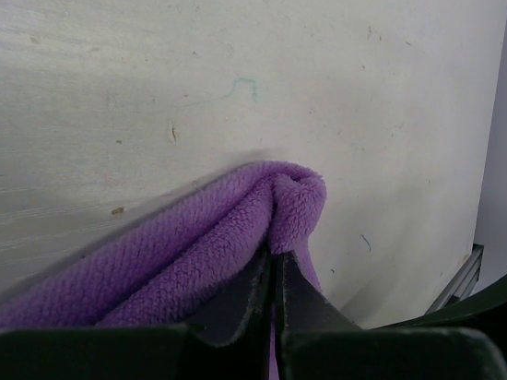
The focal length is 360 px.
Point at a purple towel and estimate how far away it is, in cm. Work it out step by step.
Location: (151, 277)
Opposite edges: (32, 286), (318, 217)
Apparent size = sqrt((318 - 32)^2 + (286 - 217)^2) = 294 px
Actual size: about 8.7 cm
Depth = focal length * actual size / apparent size = 360 * 8.7 / 294 = 10.7 cm
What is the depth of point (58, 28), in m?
0.08
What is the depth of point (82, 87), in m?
0.09
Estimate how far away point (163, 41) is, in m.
0.11
